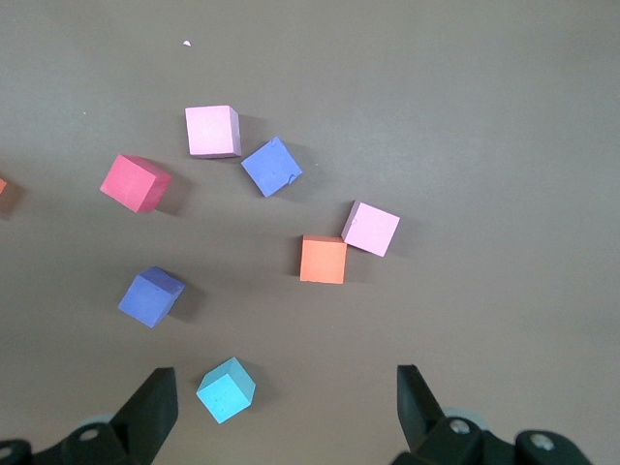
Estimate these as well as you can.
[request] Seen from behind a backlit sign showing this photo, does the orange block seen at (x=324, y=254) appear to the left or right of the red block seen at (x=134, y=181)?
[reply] left
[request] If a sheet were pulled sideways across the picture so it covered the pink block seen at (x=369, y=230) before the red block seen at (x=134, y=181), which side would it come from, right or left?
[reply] right
